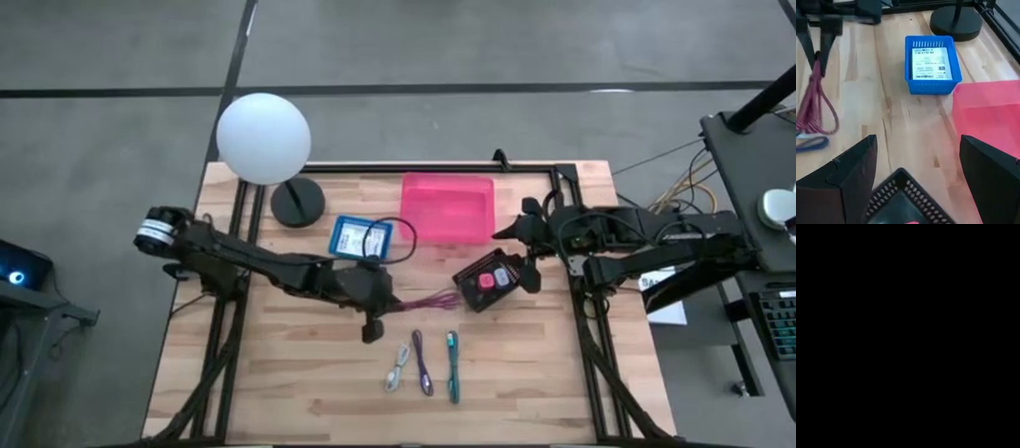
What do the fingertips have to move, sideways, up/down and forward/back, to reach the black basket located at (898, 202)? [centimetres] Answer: 1.8 left, then 19.0 down, then 15.1 forward
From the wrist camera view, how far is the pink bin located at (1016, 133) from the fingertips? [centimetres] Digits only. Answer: 35.5
